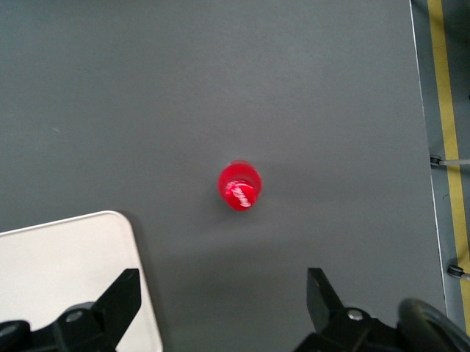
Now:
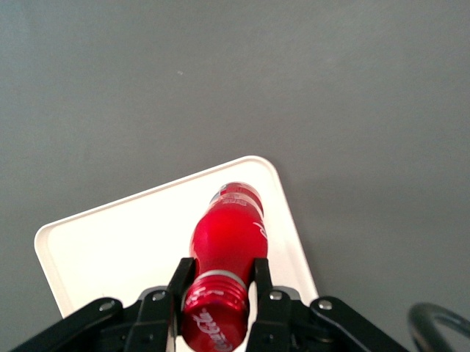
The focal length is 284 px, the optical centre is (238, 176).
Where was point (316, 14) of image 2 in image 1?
[176, 102]
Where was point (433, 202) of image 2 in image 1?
[256, 263]
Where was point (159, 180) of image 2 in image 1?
[27, 222]
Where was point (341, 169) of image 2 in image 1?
[186, 230]
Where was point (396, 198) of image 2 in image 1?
[228, 257]
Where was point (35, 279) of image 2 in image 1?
out of view
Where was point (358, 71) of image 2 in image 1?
[205, 153]
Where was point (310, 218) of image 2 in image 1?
[158, 268]
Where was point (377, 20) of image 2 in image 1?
[223, 115]
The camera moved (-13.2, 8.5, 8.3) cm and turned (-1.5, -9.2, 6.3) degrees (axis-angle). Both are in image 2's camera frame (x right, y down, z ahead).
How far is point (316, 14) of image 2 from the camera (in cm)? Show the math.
In image 1: (176, 102)
Lens distortion: small
Without the rotation = (176, 102) rotated by (1.5, 9.2, -6.3) degrees = (214, 101)
Disparity in x = 214 − 316 = -102 px
Pixels from centre = 214 − 238 = -24 px
Depth = (focal length × move right − pixels from centre × move ahead) ÷ disparity = (284 × (-13.2) − (-24) × 8.3) ÷ (-102) = (-3748.8 − (-199.2)) ÷ (-102) = -3549.6 ÷ (-102) = 34.8 cm
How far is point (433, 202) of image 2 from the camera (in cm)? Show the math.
In image 1: (256, 263)
Lens distortion: small
Without the rotation = (256, 263) rotated by (1.5, 9.2, -6.3) degrees = (312, 252)
Disparity in x = 312 − 433 = -121 px
Pixels from centre = 312 − 238 = 74 px
Depth = (focal length × move right − pixels from centre × move ahead) ÷ disparity = (284 × (-13.2) − 74 × 8.3) ÷ (-121) = (-3748.8 − 614.2) ÷ (-121) = -4363 ÷ (-121) = 36.1 cm
